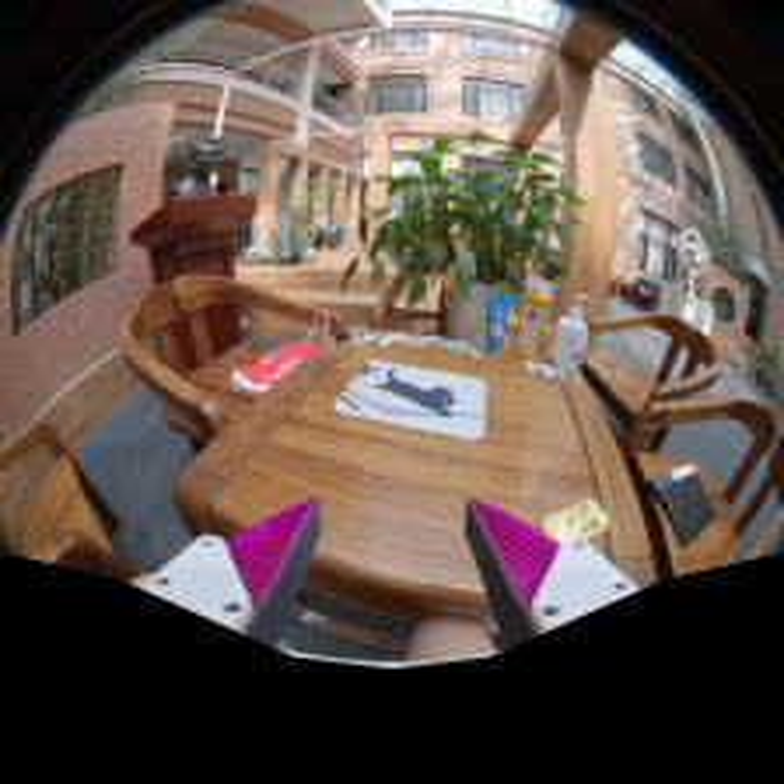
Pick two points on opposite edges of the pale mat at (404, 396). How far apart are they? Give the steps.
True span ≈ 26.2 cm
Opposite edges: (347, 387), (485, 410)
Apparent span = √((485 - 347)² + (410 - 387)²) = 140 px
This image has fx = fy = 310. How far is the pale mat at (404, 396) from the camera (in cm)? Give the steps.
Depth = focal length · true span / apparent span = 310 · 26.2 / 140 = 58.0 cm
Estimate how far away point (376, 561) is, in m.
0.286
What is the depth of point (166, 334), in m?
0.818
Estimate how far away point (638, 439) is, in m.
0.665
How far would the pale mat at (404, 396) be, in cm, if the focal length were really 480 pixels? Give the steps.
Depth = focal length · true span / apparent span = 480 · 26.2 / 140 = 89.8 cm
